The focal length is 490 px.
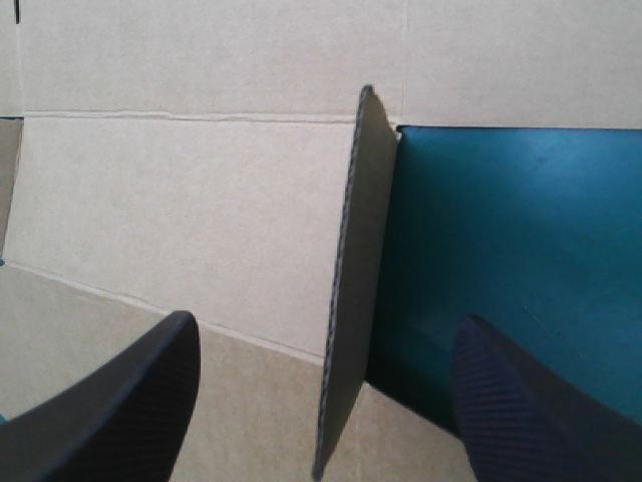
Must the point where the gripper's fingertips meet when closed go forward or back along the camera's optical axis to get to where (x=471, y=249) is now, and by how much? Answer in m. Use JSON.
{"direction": "forward", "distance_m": 0.066}

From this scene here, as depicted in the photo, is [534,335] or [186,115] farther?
[186,115]

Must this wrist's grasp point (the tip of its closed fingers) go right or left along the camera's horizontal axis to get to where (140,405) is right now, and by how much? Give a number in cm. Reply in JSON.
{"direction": "left", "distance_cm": 3.3}

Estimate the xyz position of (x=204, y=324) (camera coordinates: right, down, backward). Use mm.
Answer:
(-63, 59, -272)

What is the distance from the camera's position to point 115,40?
289 mm

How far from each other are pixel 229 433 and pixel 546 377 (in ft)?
0.727

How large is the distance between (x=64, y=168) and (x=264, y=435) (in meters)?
0.211

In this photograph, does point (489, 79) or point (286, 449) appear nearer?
point (489, 79)

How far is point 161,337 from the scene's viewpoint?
0.102 m

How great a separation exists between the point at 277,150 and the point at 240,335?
0.324 feet

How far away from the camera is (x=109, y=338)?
31.8 centimetres

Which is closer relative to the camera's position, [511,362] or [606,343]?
[511,362]

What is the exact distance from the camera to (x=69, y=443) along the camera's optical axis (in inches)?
2.63

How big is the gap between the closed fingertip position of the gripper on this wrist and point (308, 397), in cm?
12.9

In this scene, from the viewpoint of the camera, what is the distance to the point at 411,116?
0.195 m

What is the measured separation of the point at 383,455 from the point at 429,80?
160mm

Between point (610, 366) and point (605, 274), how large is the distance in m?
0.031

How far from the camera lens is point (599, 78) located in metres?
0.159

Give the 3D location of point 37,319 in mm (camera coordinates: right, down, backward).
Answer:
(-204, 74, -362)

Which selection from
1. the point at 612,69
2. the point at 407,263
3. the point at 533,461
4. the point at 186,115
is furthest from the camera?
the point at 186,115

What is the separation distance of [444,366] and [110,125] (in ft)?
0.758

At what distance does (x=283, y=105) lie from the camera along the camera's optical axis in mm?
230

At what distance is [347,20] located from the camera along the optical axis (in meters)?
0.206

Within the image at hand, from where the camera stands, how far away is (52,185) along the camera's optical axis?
334 millimetres

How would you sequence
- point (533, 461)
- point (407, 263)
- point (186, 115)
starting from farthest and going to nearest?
1. point (186, 115)
2. point (407, 263)
3. point (533, 461)

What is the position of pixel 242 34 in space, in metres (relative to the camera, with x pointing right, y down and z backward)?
(-0.037, -0.087, -0.238)

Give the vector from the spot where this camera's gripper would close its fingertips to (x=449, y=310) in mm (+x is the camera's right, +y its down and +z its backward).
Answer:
(50, 5, -74)
